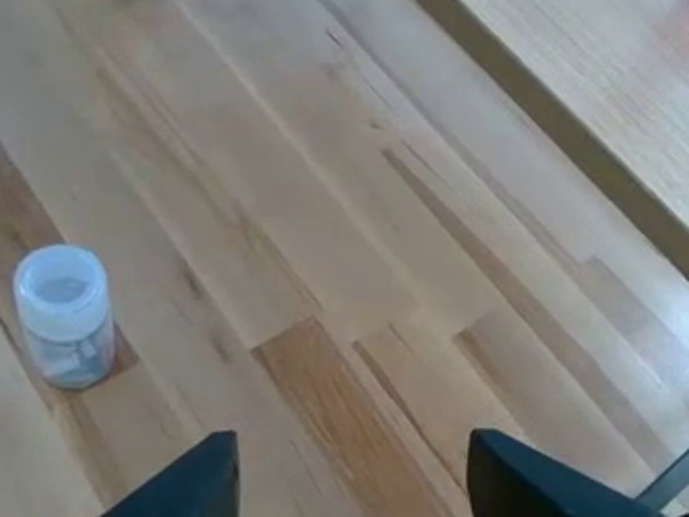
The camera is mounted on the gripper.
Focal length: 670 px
If a grasp were aimed at the exact centre of this view, on which side of the gripper would the white cap at pixel [61, 288] be, right or left?
Left
If the camera image were accidentally flipped horizontally once, which side of the gripper would the white cap at pixel [61, 288] be on, left or right?
Right
